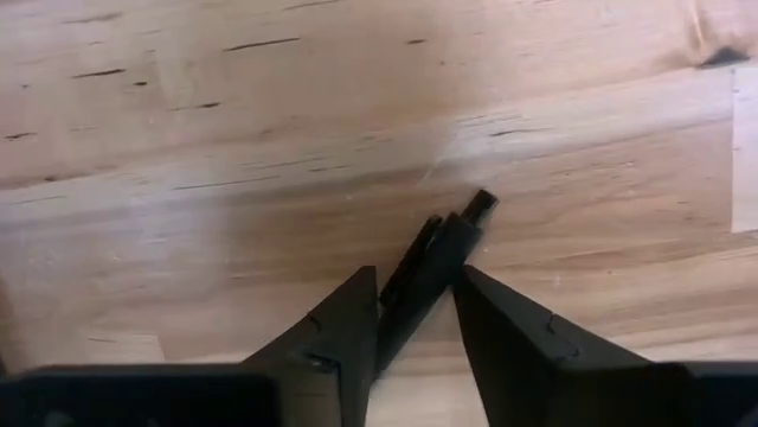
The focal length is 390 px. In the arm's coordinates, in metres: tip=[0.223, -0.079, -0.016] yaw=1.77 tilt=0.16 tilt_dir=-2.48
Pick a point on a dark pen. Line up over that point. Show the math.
Dark pen: at (432, 256)
Spot straight below the gripper: (422, 280)
Offset right in the image ~ 0.003 m
Offset up in the image ~ 0.009 m
Image right, in the arm's axes = (cos(yaw), sin(yaw)) = (cos(1.77), sin(1.77)) = (-0.198, 0.980)
Image up, in the arm's axes = (-sin(yaw), cos(yaw)) = (-0.980, -0.198)
Move = offset right * image right + offset up * image up = 0.003 * (-0.198, 0.980) + 0.009 * (-0.980, -0.198) = (-0.009, 0.001) m
Target = tip + move = (0.223, -0.079) + (-0.009, 0.001) = (0.214, -0.078) m
Distance to move = sqrt((-0.009)**2 + 0.001**2) = 0.009 m
Already lined up (within 0.02 m)? 0.009 < 0.02, so yes
